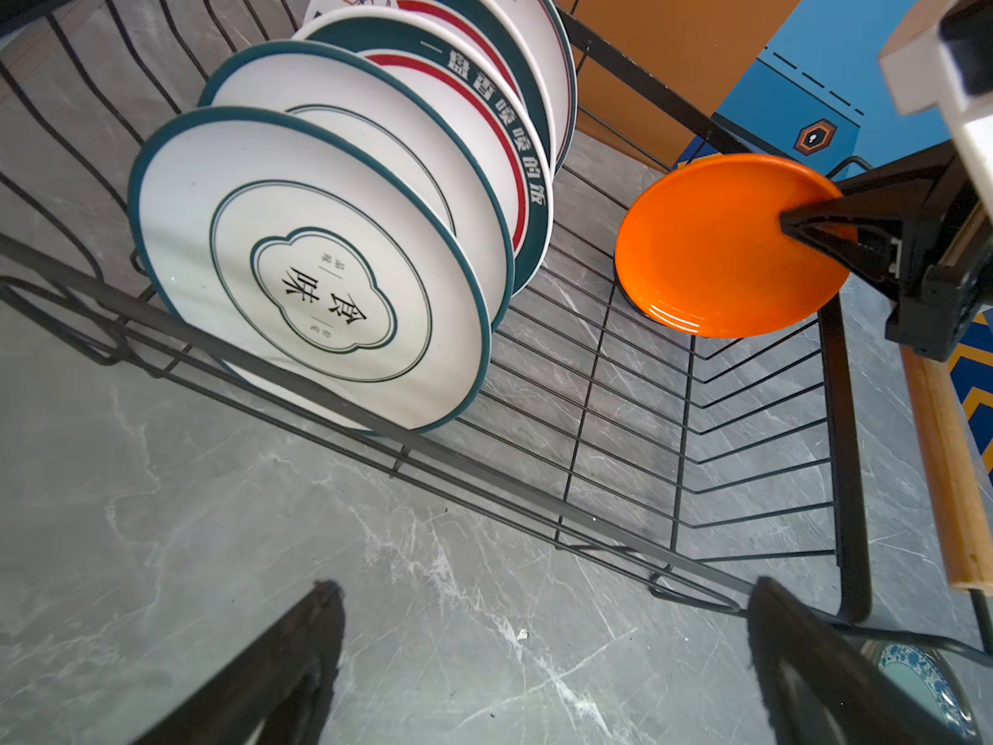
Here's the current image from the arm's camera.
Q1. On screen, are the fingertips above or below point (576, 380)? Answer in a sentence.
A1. In the photo, the fingertips are below point (576, 380).

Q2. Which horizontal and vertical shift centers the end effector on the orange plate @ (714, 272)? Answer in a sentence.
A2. 13.6 cm right and 0.1 cm up should do it.

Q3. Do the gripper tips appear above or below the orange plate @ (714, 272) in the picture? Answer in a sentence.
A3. In the picture, the gripper tips are below the orange plate @ (714, 272).

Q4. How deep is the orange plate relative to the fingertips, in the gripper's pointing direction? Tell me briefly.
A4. Roughly 26.4 cm ahead of the tips.

